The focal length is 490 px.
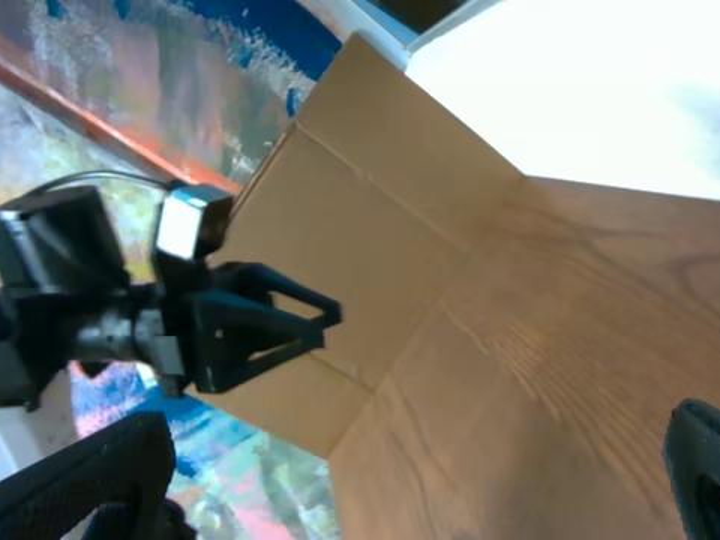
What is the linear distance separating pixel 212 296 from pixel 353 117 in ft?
2.476

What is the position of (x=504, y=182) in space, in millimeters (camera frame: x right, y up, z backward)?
(328, 198, -1075)

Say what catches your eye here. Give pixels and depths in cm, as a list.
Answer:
- large brown cardboard panel (363, 242): 106.0 cm

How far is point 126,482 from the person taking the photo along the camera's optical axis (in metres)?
0.085

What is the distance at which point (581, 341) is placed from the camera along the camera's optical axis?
26.05 inches

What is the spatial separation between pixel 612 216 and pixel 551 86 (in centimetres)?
25.1

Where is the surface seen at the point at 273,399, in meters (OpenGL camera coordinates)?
(-0.192, -0.293, -1.121)

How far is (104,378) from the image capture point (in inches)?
42.11

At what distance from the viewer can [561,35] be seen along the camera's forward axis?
0.498m

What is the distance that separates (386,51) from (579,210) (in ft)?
1.608

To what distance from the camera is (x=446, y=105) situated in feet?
3.269

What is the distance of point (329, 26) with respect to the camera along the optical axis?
3.090 feet

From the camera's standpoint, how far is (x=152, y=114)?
37.04 inches

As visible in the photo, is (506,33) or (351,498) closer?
(506,33)

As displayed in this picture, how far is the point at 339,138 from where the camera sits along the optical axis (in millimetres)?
996

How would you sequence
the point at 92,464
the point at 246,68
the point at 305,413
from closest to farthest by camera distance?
the point at 92,464 < the point at 246,68 < the point at 305,413

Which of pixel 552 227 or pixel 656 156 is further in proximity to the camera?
pixel 552 227

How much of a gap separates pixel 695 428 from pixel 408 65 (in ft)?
3.169
